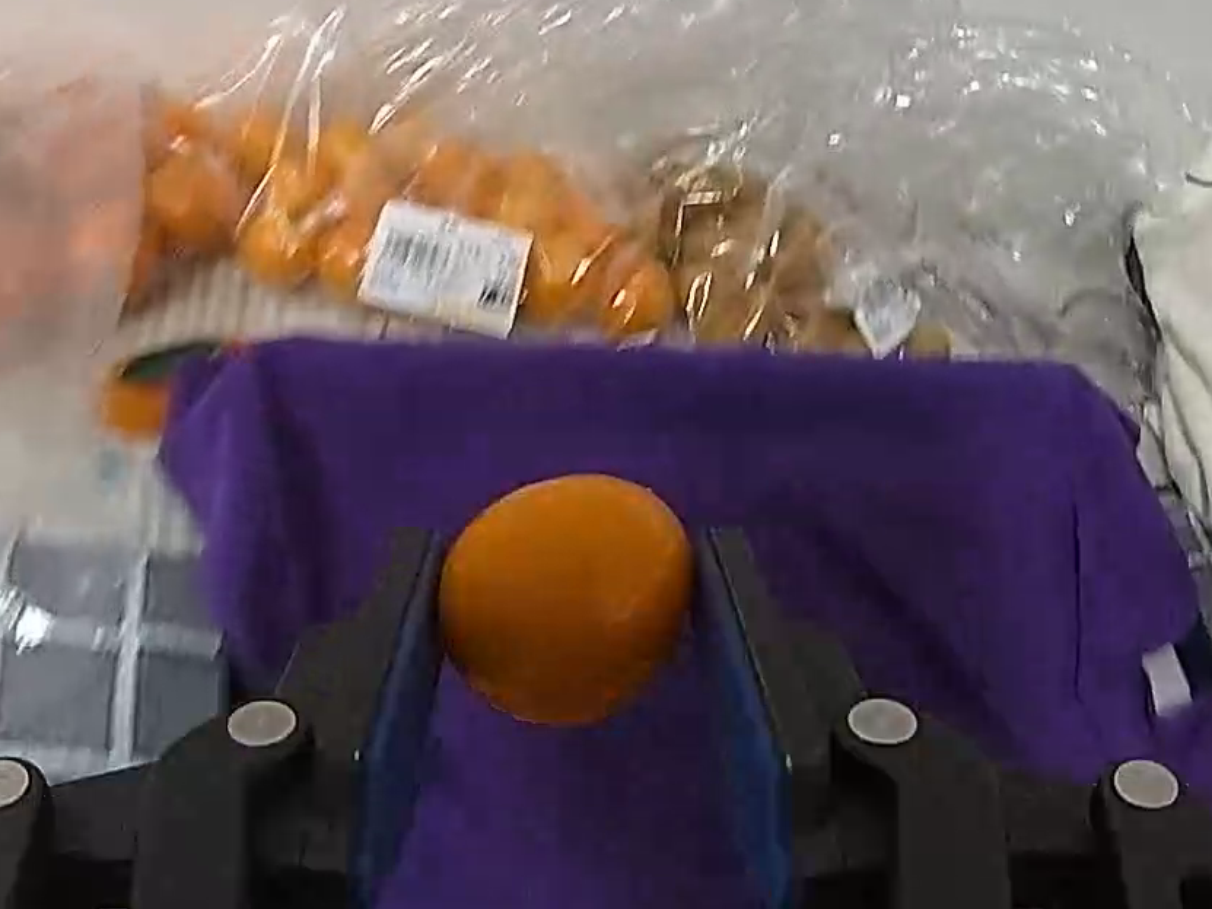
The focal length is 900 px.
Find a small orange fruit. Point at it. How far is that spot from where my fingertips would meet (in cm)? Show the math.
Where the fingertips would meet: pixel (567, 557), depth ≈ 13.1 cm
Small orange fruit: pixel (562, 600), depth ≈ 10.6 cm
Ahead = object depth − fingertip depth = 10.6 − 13.1 = -2.5 cm
Right of the fingertips ≈ -0.1 cm
Down from the fingertips ≈ -0.1 cm
Total distance = √(ahead² + right² + down²) = √((-2.5)² + (-0.1)² + (-0.1)²) = 2.5 cm
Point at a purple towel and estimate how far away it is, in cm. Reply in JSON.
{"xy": [974, 527], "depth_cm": 31.0}
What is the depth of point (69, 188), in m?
0.27
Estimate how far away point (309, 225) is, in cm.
32.0
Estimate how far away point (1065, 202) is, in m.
0.41
